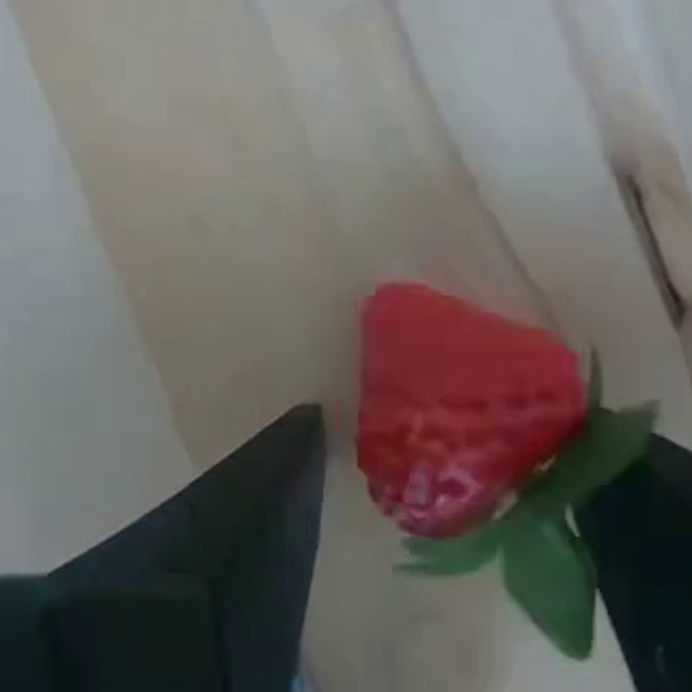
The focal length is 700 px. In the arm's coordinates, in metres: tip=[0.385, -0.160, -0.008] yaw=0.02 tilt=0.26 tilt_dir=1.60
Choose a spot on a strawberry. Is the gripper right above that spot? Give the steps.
Strawberry: at (464, 412)
Where the gripper would land: (446, 426)
Error right in the image ~ 0.000 m
Error up in the image ~ 0.007 m
Image right, in the arm's axes = (cos(yaw), sin(yaw)) = (cos(0.02), sin(0.02)) = (1.000, 0.020)
Image up, in the arm's axes = (-sin(yaw), cos(yaw)) = (-0.020, 1.000)
Move = error right * image right + error up * image up = 0.000 * (1.000, 0.020) + 0.007 * (-0.020, 1.000) = (0.000, 0.007) m
New position = tip + move = (0.385, -0.160) + (0.000, 0.007) = (0.385, -0.153) m
Length of the move = sqrt(0.000**2 + 0.007**2) = 0.007 m
Lined up (within 0.02 m)? 0.007 < 0.02, so yes
